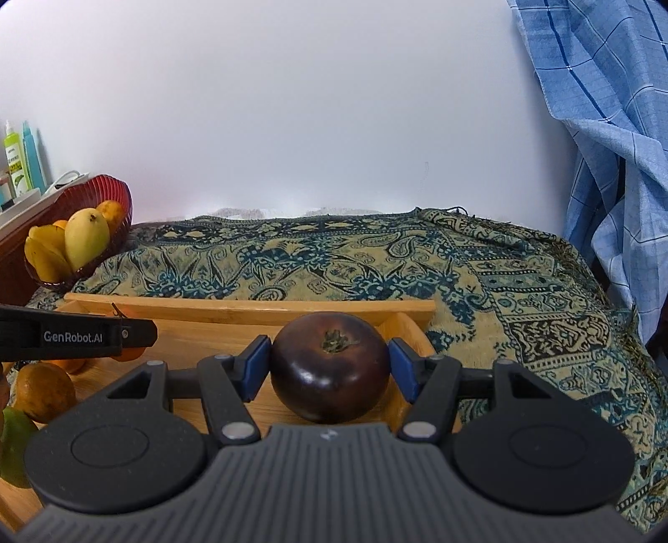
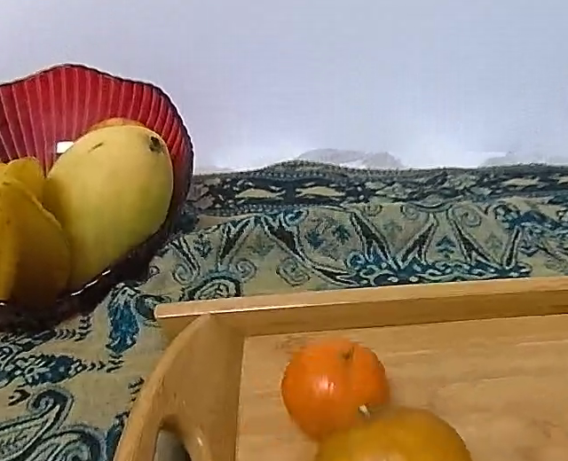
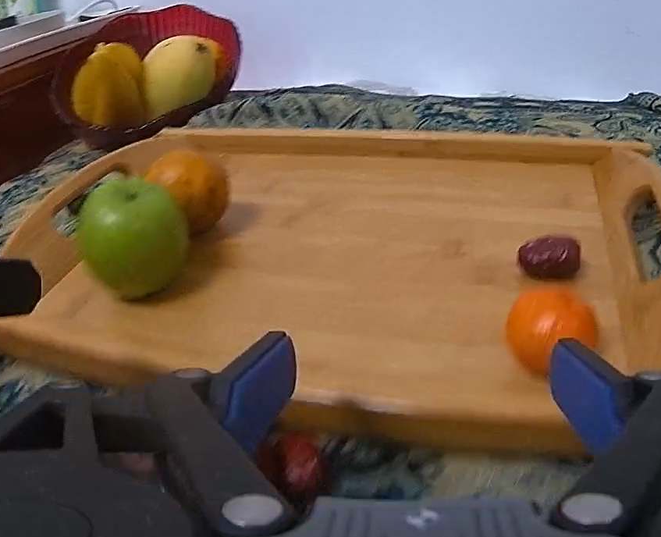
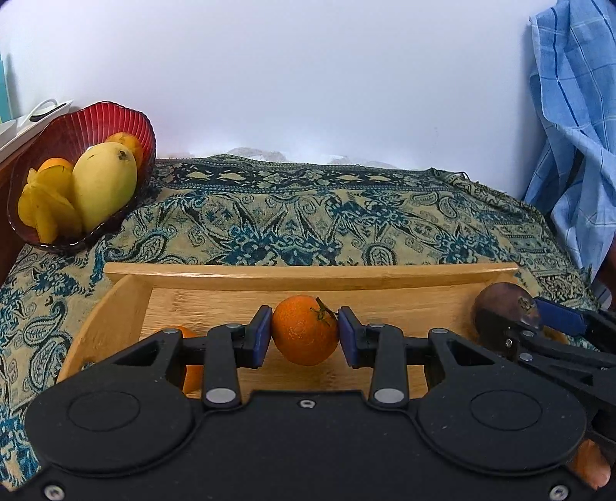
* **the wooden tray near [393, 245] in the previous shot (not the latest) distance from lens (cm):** 31.8
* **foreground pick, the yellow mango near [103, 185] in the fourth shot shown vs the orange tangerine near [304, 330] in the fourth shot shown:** orange tangerine
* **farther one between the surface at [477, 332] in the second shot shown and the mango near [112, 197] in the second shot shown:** mango near [112, 197] in the second shot shown
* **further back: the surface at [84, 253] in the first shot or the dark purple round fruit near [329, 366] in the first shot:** surface at [84, 253] in the first shot
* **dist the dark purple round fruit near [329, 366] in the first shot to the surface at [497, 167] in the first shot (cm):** 50.9
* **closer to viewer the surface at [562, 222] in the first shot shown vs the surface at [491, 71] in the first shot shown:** surface at [491, 71] in the first shot shown
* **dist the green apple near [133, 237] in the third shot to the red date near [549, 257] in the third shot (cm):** 20.1
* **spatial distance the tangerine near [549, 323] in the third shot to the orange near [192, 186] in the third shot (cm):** 20.7
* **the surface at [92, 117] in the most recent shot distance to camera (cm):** 29.8
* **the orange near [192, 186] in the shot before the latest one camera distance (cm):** 32.0
